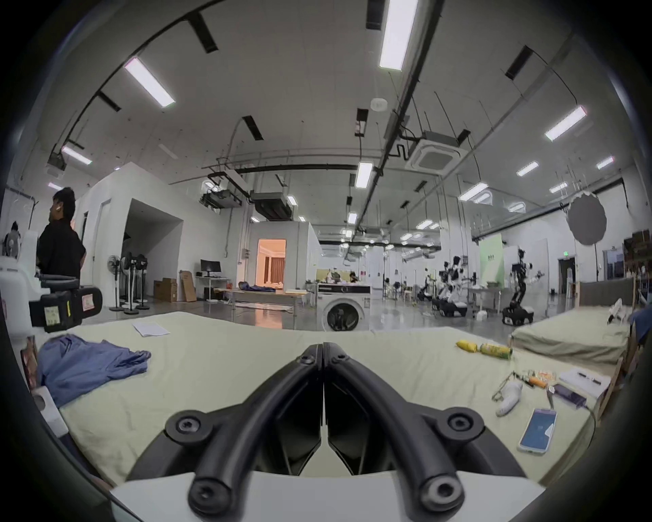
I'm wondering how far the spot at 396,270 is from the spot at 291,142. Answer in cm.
About 655.1 centimetres.
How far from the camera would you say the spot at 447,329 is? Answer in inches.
About 42.4 inches.
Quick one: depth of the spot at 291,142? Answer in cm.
About 558.6 centimetres.
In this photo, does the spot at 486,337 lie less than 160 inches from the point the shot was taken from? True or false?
True.
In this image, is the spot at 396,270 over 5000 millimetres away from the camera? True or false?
True.
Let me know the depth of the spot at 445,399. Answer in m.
About 0.363 metres.
